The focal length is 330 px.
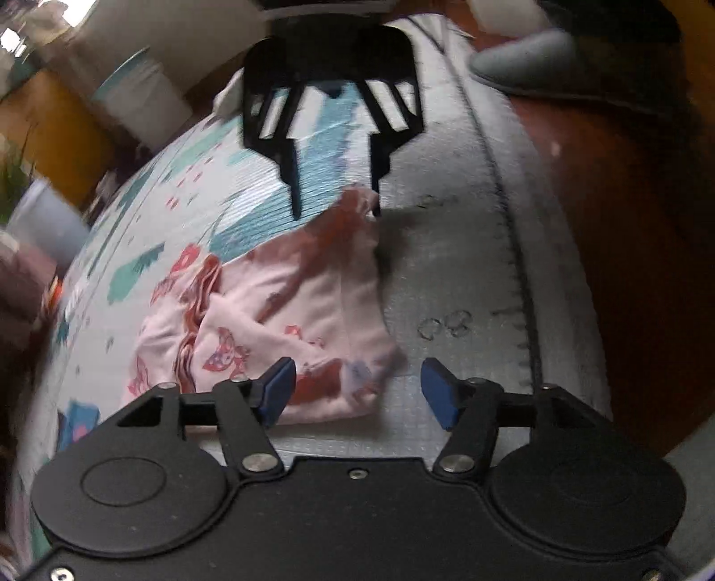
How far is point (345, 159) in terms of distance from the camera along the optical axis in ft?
0.96

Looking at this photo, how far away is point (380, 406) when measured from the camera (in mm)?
148

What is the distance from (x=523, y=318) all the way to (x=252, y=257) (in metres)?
0.18

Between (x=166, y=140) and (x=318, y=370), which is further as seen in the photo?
(x=166, y=140)

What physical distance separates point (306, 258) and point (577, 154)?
0.20 meters

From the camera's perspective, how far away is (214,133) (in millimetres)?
658

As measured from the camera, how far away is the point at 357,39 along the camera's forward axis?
0.537 ft

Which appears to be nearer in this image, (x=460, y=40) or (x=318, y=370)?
(x=318, y=370)

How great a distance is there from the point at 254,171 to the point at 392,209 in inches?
9.45

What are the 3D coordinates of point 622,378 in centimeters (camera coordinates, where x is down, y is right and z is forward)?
(3.8, 11.1, 10.3)

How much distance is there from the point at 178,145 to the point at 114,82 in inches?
26.12

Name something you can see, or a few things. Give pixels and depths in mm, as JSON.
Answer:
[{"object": "pink garment", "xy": [290, 322], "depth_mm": 182}]

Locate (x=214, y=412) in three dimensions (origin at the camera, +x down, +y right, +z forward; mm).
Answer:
(36, -41, 84)

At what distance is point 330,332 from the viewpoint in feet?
0.57

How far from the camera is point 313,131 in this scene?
371 mm

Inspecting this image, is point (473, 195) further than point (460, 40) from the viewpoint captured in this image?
No

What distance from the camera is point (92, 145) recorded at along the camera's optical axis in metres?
1.26

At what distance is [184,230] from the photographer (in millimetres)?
396
